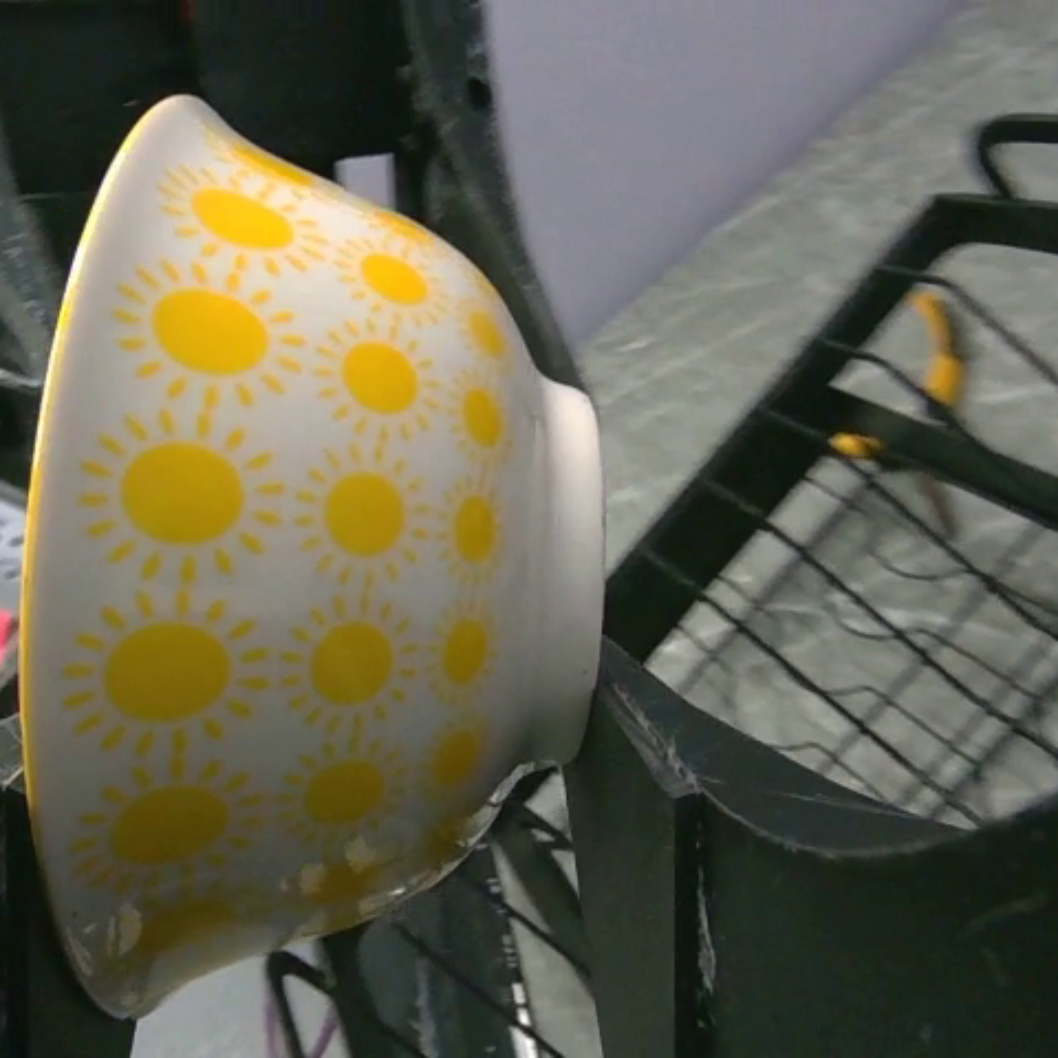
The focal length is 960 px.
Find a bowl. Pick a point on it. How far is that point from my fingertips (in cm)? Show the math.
Where the fingertips would meet: at (379, 645), depth ~ 14.9 cm
Bowl: at (281, 574), depth ~ 8.7 cm
Ahead = object depth - fingertip depth = 8.7 - 14.9 = -6.2 cm
Right of the fingertips ~ -0.7 cm
Down from the fingertips ~ -1.4 cm
Distance = sqrt(ahead**2 + right**2 + down**2) = sqrt((-6.2)**2 + (-0.7)**2 + (-1.4)**2) = 6.4 cm
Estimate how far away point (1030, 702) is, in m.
0.403
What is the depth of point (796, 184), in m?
0.709
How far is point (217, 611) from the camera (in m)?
0.085
